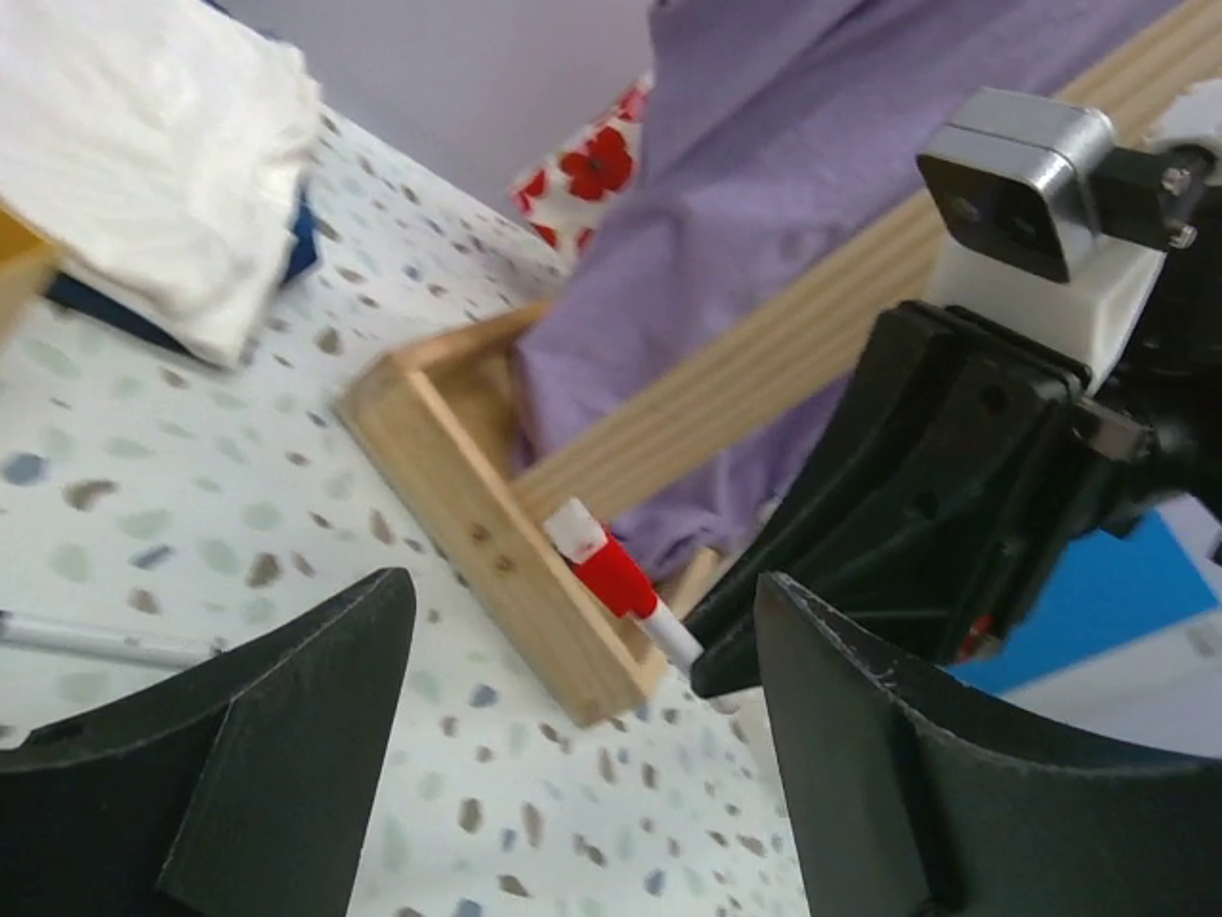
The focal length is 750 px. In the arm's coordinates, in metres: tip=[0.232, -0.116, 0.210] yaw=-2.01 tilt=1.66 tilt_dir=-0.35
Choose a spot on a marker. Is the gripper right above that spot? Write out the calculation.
Marker: pixel (617, 581)
Spot straight below the gripper: (131, 867)
Offset right in the image ≈ 0.018 m
Offset up in the image ≈ 0.016 m
Image right, in the arm's axes = (cos(yaw), sin(yaw)) = (cos(-2.01), sin(-2.01)) = (-0.425, -0.905)
Image up, in the arm's axes = (-sin(yaw), cos(yaw)) = (0.905, -0.425)
Move = offset right × image right + offset up × image up = 0.018 × (-0.425, -0.905) + 0.016 × (0.905, -0.425) = (0.007, -0.023) m
New position = tip + move = (0.232, -0.116) + (0.007, -0.023) = (0.239, -0.139) m
Distance to move = √(0.007² + (-0.023)²) = 0.024 m
Lined up (within 0.02 m)? 0.024 ≥ 0.02, so no
